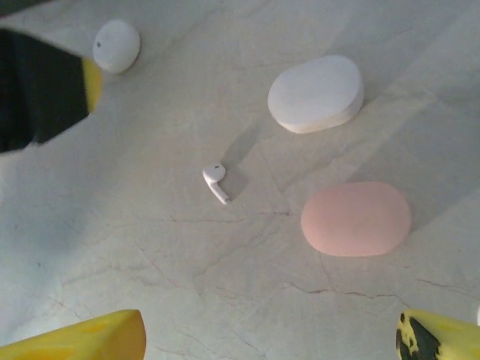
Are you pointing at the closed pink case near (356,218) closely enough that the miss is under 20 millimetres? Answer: Nope.
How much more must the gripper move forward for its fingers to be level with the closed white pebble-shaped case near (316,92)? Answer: Looks like 140 millimetres.
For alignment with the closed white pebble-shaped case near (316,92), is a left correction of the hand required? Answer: Nope.
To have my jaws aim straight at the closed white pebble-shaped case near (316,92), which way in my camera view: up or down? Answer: The gripper should go up.
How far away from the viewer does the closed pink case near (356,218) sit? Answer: Roughly 179 millimetres.
